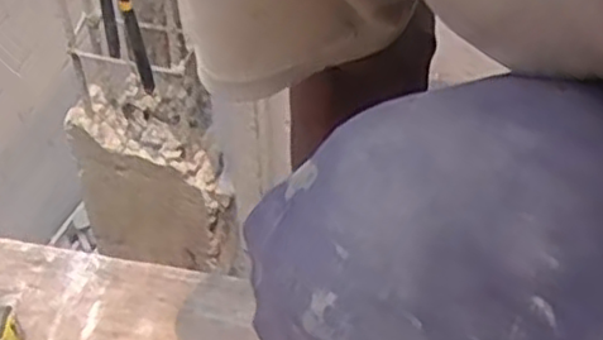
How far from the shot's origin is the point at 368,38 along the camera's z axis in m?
0.398

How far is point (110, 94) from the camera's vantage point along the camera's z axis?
0.996 metres

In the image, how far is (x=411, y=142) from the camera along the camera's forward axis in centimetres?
23.9

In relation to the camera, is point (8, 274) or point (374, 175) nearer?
point (374, 175)

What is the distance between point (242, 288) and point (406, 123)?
1.587 feet

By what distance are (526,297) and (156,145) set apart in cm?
83.0

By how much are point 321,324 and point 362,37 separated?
0.199 metres

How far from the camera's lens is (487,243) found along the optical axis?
213mm

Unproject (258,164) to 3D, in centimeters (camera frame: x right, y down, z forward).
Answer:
(-4.9, -0.6, 93.3)

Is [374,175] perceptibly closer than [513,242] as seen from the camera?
No

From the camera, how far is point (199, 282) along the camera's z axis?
0.725 meters

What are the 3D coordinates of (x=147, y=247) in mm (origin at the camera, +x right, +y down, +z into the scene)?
(-202, 101, 1056)

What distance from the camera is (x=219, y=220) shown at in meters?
1.029

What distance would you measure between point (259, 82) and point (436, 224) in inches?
7.56

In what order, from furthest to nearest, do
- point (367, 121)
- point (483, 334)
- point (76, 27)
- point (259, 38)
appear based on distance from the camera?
point (76, 27)
point (259, 38)
point (367, 121)
point (483, 334)

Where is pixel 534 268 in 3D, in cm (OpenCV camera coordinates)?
(5.8, 2.5, 21.0)

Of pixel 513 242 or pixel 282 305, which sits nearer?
pixel 513 242

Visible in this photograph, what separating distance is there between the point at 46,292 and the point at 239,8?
17.70 inches

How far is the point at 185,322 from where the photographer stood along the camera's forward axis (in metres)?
0.690

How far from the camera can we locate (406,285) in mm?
217

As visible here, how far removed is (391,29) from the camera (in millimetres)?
398

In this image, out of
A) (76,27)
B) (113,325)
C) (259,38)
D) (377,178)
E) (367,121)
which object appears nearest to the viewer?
(377,178)

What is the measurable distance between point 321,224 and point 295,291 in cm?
2.1
